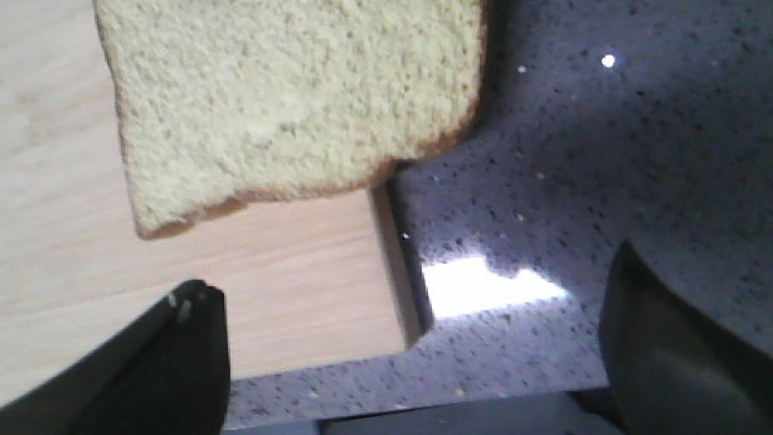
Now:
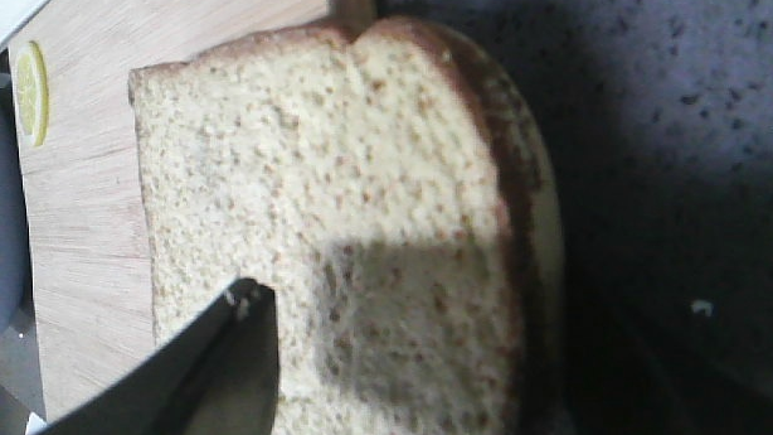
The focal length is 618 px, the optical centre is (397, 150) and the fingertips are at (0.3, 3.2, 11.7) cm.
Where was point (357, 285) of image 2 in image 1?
[369, 6]
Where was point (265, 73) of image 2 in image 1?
out of view
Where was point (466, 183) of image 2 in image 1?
out of view
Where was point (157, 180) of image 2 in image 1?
[121, 17]
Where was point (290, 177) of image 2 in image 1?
out of view
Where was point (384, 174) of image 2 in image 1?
out of view
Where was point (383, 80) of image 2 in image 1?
out of view
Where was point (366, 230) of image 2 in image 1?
out of view
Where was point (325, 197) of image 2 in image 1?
out of view
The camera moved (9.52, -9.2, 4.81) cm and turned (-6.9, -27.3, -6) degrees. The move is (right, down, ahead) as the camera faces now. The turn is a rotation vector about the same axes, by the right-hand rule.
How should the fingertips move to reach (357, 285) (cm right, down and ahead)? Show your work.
Same point in image 1: (369, 6)
Lens distortion: small
Corrected for the turn = (369, 6) rotated by (6.9, 27.3, 6) degrees = (709, -82)
Disparity in y = -82 - 285 = -367 px
Pixels from centre = -82 - 150 = -232 px
Depth = (focal length * move down - pixels from centre * move ahead) / disparity = (618 * (-9.2) - (-232) * 4.81) / (-367) = (-5685.6 - (-1115.92)) / (-367) = -4569.68 / (-367) = 12.5 cm
Right of the camera = (x - centre x) * depth / focal length = (357 - 397) * 12.5 / 618 = -0.8 cm
Down from the camera = (y - centre y) * depth / focal length = (285 - 150) * 12.5 / 618 = 2.7 cm
From the fingertips = (right, down, depth) - fingertips = (-0.8, 2.7, 12.5) - (0.3, 3.2, 11.7) = (-1.1, -0.5, 0.8) cm
Between the fingers? maybe
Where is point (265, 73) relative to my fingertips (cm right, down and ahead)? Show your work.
Same point in image 1: out of view, so can't triangulate
Estimated depth: about 14.3 cm
Right of the camera = (x - centre x) * depth / focal length = (265 - 397) * 14.3 / 618 = -3.1 cm
Down from the camera = (y - centre y) * depth / focal length = (73 - 150) * 14.3 / 618 = -1.8 cm
From the fingertips = (right, down, depth) - fingertips = (-3.1, -1.8, 14.3) - (0.3, 3.2, 11.7) = (-3.4, -5.0, 2.6) cm
Between the fingers? no
